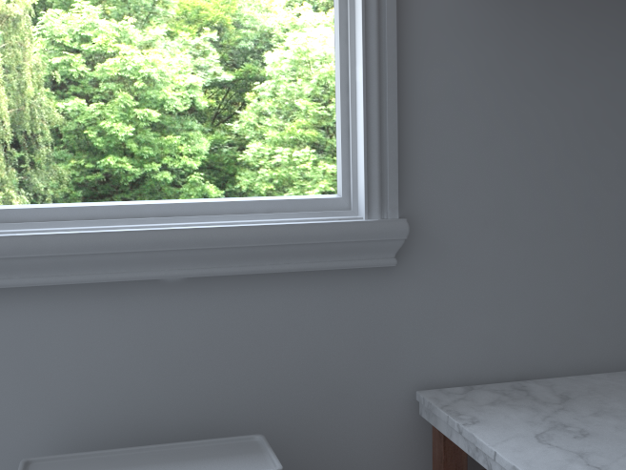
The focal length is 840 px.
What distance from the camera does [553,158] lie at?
1.81 metres

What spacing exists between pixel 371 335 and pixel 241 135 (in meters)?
12.4

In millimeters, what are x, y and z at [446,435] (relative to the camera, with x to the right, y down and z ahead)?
(259, 388, 1626)

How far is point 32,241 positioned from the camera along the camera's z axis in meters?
1.53

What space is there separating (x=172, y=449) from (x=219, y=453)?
0.31 ft

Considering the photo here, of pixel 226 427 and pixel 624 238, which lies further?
pixel 624 238

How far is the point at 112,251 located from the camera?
1.57 metres

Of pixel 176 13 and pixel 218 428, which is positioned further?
pixel 176 13

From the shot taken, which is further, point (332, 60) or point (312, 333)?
point (332, 60)

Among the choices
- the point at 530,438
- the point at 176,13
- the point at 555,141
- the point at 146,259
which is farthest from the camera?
the point at 176,13

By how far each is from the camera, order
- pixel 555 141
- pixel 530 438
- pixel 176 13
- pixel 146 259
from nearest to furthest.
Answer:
pixel 530 438 → pixel 146 259 → pixel 555 141 → pixel 176 13

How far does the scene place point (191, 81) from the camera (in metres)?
13.9

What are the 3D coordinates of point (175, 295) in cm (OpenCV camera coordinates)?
(-27, 12, 165)

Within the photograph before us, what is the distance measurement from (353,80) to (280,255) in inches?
15.2

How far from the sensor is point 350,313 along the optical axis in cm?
174

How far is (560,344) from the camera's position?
1858mm

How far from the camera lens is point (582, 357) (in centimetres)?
187

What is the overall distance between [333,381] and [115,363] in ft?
1.45

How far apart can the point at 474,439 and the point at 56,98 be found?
13016 mm

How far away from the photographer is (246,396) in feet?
5.57

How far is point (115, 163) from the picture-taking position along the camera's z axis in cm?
1365

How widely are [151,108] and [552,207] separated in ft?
41.1

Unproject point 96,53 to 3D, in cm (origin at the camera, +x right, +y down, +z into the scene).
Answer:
(-347, -291, 1370)
